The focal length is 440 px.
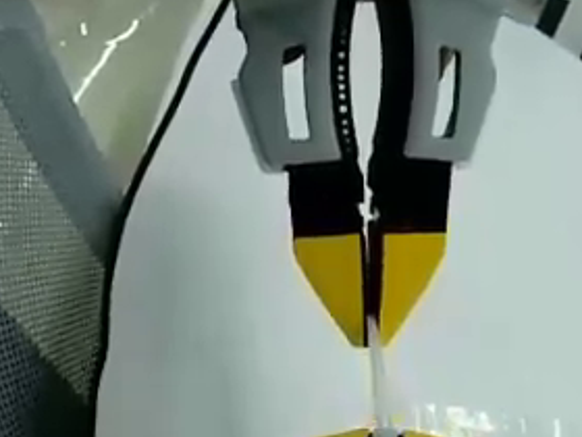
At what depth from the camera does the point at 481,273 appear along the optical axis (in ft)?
0.989

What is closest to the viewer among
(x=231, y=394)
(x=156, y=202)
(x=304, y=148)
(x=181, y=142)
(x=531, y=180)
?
(x=304, y=148)

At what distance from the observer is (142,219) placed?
28.4 centimetres

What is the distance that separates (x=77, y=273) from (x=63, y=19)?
3.463 m

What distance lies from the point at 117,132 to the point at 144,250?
188.3 centimetres

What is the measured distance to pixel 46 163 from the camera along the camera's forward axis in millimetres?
270

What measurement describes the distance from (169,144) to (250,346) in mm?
193

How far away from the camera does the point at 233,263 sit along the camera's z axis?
27.2 centimetres

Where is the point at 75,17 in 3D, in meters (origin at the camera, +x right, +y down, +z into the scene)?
(-1.770, -1.524, 2.920)

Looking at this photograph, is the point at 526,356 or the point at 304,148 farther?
the point at 526,356

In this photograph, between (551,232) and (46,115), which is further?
(551,232)

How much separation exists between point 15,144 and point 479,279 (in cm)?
33.6

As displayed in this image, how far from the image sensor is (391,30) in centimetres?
13.5

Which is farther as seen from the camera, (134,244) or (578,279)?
(578,279)

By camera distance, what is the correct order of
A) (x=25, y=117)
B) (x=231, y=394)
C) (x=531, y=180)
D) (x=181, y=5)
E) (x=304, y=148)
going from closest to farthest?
(x=304, y=148) < (x=231, y=394) < (x=25, y=117) < (x=531, y=180) < (x=181, y=5)

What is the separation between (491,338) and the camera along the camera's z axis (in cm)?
25.7

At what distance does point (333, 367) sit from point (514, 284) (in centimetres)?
16.5

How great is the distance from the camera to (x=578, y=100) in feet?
2.436

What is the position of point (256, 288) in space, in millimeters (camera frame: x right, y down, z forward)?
(-21, 41, 260)

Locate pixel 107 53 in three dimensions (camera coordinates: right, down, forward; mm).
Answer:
(-1227, -1032, 2528)

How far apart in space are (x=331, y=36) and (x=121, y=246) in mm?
194

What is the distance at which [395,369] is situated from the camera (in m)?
0.232

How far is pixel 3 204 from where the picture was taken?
23.6 cm
